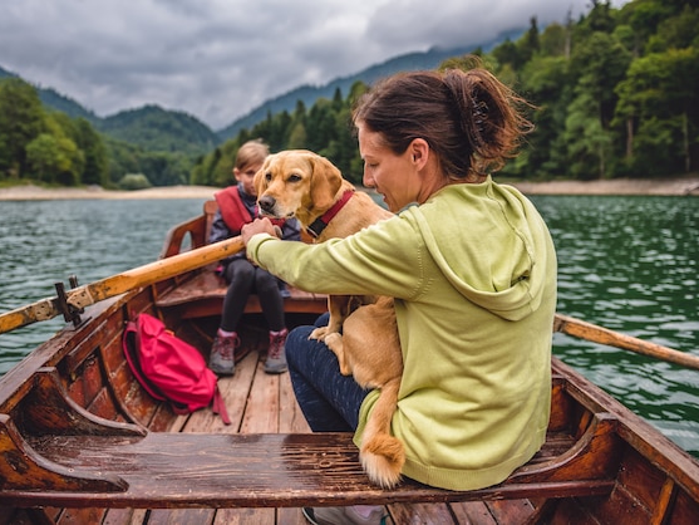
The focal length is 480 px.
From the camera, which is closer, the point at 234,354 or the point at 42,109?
the point at 234,354

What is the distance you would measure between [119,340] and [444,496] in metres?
3.00

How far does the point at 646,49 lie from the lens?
2149 inches

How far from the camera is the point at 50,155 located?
71064 millimetres

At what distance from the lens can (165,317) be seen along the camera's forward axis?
16.0 ft

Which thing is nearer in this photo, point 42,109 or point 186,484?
point 186,484

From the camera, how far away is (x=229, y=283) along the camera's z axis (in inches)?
204

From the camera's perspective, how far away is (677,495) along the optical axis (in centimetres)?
179

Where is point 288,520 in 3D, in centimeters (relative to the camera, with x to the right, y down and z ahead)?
(-33, 136, 253)

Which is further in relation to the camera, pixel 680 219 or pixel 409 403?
pixel 680 219

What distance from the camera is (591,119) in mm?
55642

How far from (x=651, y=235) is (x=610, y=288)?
965 cm

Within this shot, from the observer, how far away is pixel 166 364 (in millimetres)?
3920

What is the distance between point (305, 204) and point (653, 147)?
53.4m

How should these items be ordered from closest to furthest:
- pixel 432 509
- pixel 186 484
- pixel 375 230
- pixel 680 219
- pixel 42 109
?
pixel 375 230
pixel 186 484
pixel 432 509
pixel 680 219
pixel 42 109

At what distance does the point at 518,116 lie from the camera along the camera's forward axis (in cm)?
182

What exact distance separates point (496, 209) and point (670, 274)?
1277 cm

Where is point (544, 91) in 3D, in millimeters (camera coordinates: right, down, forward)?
(25820, -22774, 64540)

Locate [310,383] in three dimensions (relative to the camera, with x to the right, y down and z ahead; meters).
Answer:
(-0.20, 0.63, 2.49)

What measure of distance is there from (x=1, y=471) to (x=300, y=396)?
1.31 meters

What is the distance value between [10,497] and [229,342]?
2.72 m

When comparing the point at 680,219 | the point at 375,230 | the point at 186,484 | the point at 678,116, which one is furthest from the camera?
the point at 678,116

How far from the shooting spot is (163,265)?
3046 mm
